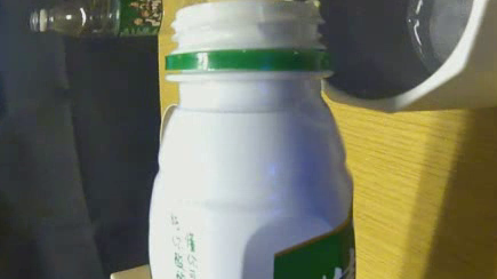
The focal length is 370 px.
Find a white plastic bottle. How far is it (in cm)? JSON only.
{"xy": [253, 253], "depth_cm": 7.5}
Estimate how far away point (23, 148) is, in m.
0.653
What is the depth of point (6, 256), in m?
0.662
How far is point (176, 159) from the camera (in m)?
0.080
